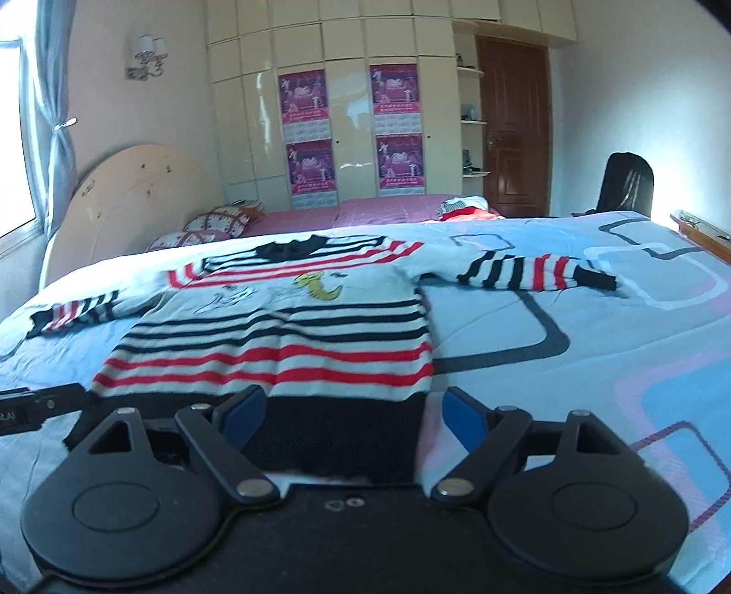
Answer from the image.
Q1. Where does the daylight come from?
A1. Bright daylight comes in through the window on the left.

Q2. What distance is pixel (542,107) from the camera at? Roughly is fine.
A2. Its depth is about 2.8m.

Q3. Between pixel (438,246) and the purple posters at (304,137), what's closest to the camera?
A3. Pixel (438,246) is nearer the lens.

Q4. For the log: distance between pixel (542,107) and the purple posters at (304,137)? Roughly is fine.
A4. Roughly 2.6m.

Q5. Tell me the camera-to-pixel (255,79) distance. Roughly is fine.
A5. Estimated at 2.3m.

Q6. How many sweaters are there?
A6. There is one sweater.

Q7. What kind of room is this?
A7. It looks like a bedroom.

